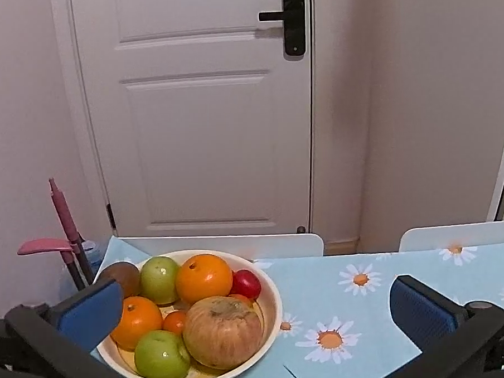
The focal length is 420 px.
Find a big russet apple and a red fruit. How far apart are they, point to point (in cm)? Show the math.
Big russet apple: at (224, 331), depth: about 34.2 cm
Red fruit: at (247, 284), depth: about 44.3 cm
Gap in the image plane: about 2.6 cm
Depth gap = 44.3 - 34.2 = 10.1 cm
Total distance = sqrt(gap in the image plane^2 + depth gap^2) = sqrt(2.6^2 + 10.1^2) = 10.4 cm
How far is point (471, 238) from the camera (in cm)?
51.5
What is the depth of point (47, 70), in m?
1.146
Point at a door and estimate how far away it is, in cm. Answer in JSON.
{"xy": [194, 24], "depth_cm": 120.0}
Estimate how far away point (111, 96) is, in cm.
130.7
